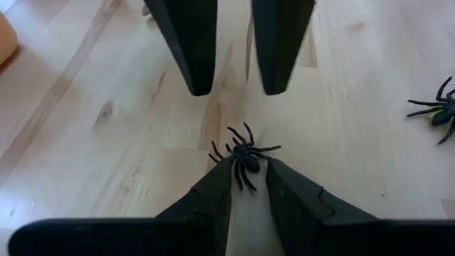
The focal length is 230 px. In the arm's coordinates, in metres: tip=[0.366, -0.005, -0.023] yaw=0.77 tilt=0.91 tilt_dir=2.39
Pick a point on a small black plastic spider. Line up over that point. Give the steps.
Small black plastic spider: at (244, 153)
Going straight down, the gripper lands at: (250, 170)
Offset right in the image ≈ -0.002 m
Offset up in the image ≈ 0.008 m
Image right, in the arm's axes = (cos(yaw), sin(yaw)) = (cos(0.77), sin(0.77)) = (0.718, 0.696)
Image up, in the arm's axes = (-sin(yaw), cos(yaw)) = (-0.696, 0.718)
Move = offset right * image right + offset up * image up = -0.002 * (0.718, 0.696) + 0.008 * (-0.696, 0.718) = (-0.007, 0.004) m
Goal = tip + move = (0.366, -0.005) + (-0.007, 0.004) = (0.359, -0.001) m
Distance to move = sqrt((-0.007)^2 + 0.004^2) = 0.008 m
Lined up to begin with (within 0.02 m)? 0.008 < 0.02, so yes
